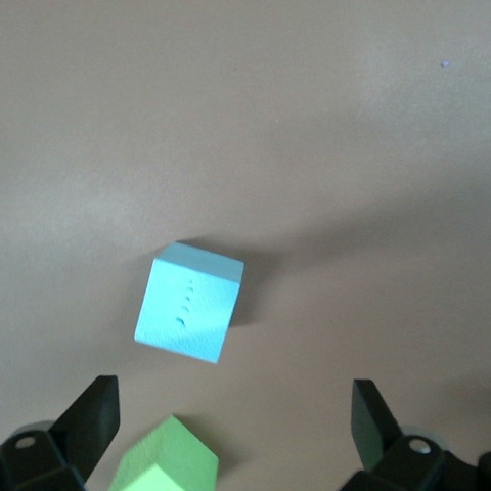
I'm wondering whether the light blue cube near (188, 304) is less wide than 100 mm.
Yep.
Depth to the green cube near (169, 465), please.
300 mm.
